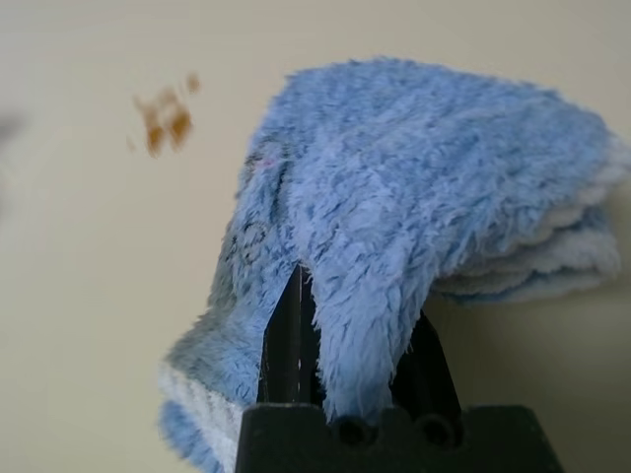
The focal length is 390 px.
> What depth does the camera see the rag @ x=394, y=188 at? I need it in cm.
That's 8.5 centimetres.
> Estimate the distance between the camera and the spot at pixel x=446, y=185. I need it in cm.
Estimated at 8.3 centimetres.
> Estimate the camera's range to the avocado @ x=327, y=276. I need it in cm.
I can't spot any avocado.
